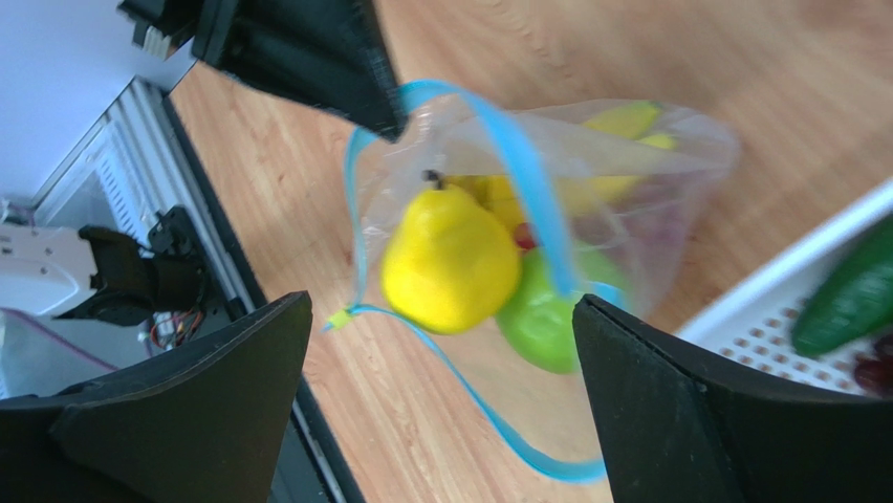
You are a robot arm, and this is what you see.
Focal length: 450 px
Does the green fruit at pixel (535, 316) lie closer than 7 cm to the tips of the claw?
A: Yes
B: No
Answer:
B
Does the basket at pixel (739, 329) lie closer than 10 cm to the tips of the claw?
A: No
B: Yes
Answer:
A
